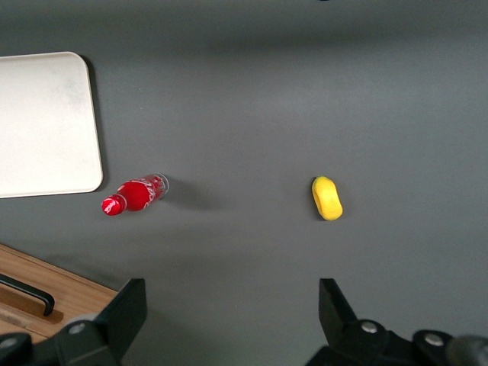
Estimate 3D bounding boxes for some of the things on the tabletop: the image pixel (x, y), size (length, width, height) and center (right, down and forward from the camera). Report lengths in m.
1. red soda bottle: [136, 194]; [0.048, 0.045, 0.182]; [-0.170, 0.014, 0.493] m

